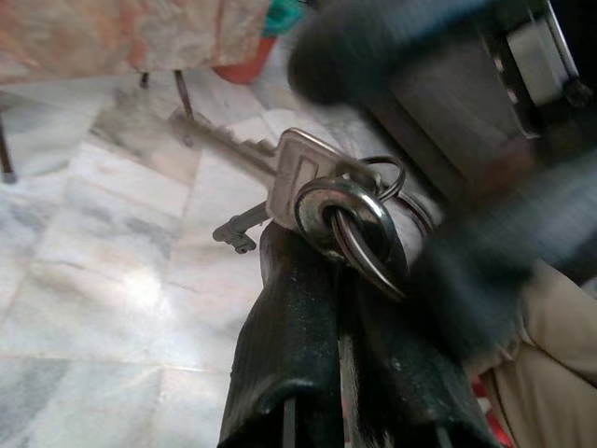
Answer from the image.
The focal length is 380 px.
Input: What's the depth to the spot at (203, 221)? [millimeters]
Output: ~1030 mm
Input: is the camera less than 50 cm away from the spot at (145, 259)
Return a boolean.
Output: false
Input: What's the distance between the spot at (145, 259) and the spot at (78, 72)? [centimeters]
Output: ~44.5 cm
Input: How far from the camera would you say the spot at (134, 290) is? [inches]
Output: ~33.8 in
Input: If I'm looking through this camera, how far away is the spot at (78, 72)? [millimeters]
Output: ~833 mm
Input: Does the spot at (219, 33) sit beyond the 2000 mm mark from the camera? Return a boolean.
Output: false
